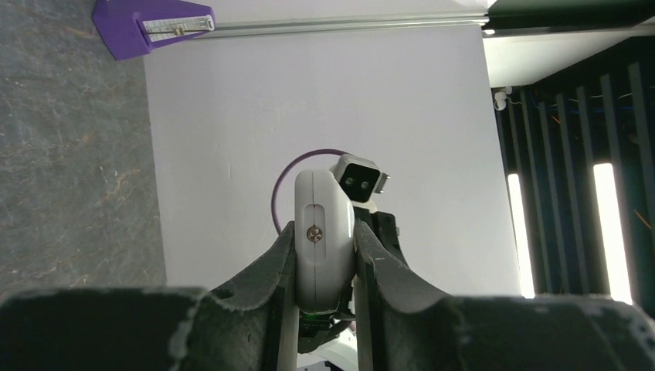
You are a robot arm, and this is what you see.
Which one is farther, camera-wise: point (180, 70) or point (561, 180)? Point (561, 180)
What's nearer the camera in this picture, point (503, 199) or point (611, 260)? Point (503, 199)
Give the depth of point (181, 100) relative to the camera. 84.5 cm
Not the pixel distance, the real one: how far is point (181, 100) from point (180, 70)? 7.9 cm
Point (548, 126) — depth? 251.7 cm
